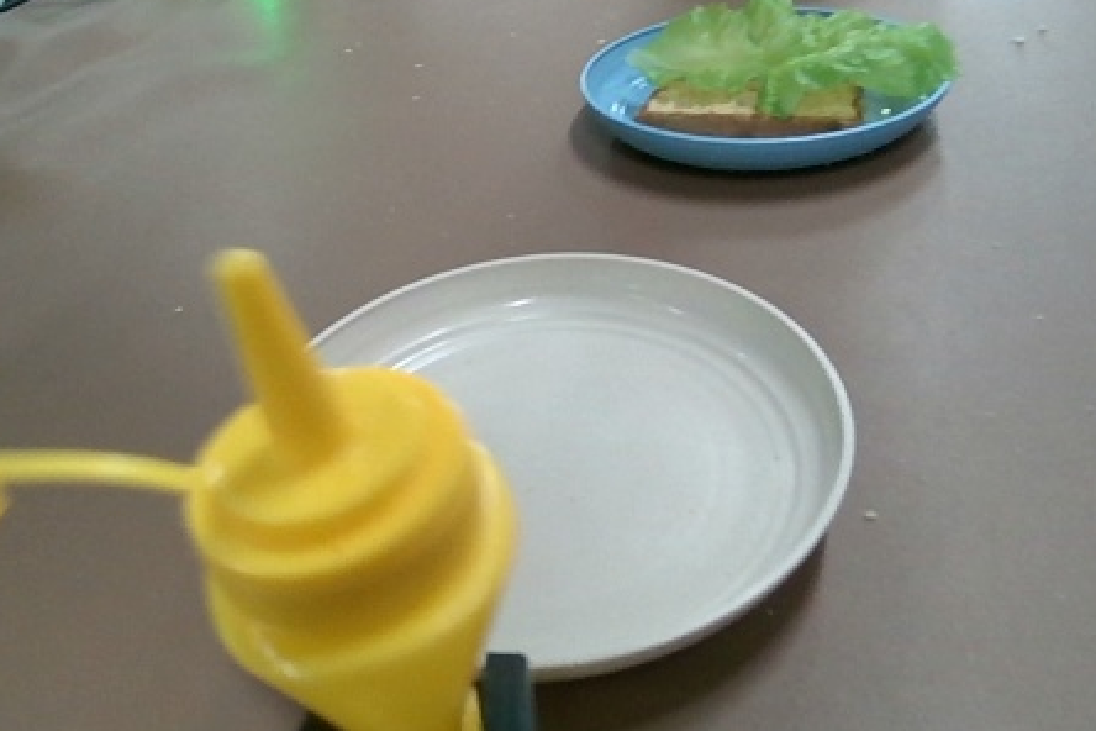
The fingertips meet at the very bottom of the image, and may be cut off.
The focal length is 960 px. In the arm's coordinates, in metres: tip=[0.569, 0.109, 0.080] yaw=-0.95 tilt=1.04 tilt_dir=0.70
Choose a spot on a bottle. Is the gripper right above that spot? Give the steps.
Bottle: at (356, 579)
Where the gripper would land: (434, 709)
Gap right in the picture ≈ 0.001 m
Gap up in the picture ≈ -0.019 m, ignoring height (the point only appears above the landing spot because of the viewpoint)
Picture right, in the arm's axes = (cos(yaw), sin(yaw)) = (cos(-0.95), sin(-0.95)) = (0.582, -0.813)
Picture up, in the arm's axes = (-sin(yaw), cos(yaw)) = (0.813, 0.582)
Move = gap right × picture right + gap up × picture up = 0.001 × (0.582, -0.813) + (-0.019) × (0.813, 0.582) = (-0.015, -0.012) m
Goal = tip + move = (0.569, 0.109) + (-0.015, -0.012) = (0.554, 0.097) m
Length of the move = √((-0.015)² + (-0.012)²) = 0.019 m
Lined up (within 0.02 m)? 0.019 < 0.02, so yes
